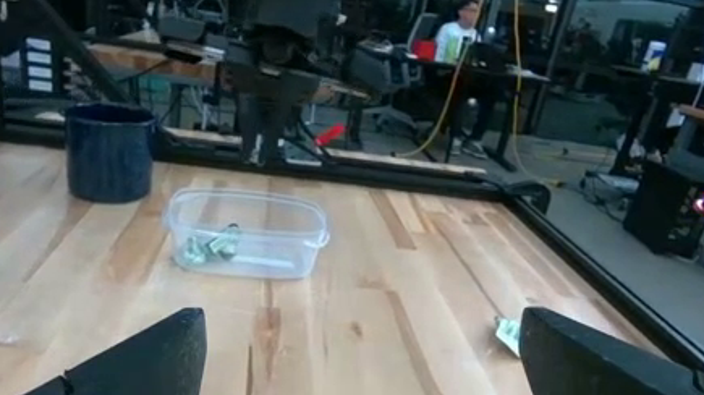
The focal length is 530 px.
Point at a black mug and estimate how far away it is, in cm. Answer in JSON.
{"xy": [109, 128], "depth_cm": 53.2}
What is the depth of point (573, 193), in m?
3.957
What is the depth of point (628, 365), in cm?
7.8
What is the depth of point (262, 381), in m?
0.347
